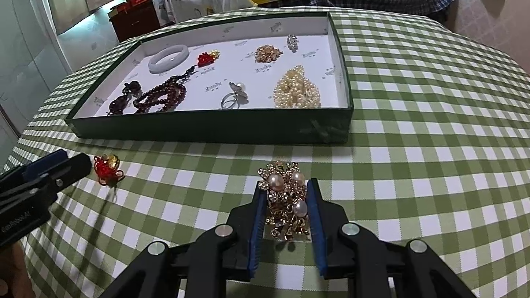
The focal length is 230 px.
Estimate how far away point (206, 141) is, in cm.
17.4
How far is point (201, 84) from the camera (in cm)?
23.8
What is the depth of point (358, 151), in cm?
15.7
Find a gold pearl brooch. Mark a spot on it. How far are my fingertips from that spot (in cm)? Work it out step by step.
Where the fingertips would meet: at (287, 194), depth ≈ 12.9 cm
Gold pearl brooch: at (293, 91), depth ≈ 19.1 cm
Forward = object depth − fingertip depth = 19.1 − 12.9 = 6.2 cm
Right of the fingertips ≈ 0.6 cm
Down from the fingertips ≈ -7.2 cm
Straight-line distance = √(forward² + right² + down²) = √(6.2² + 0.6² + (-7.2)²) = 9.5 cm
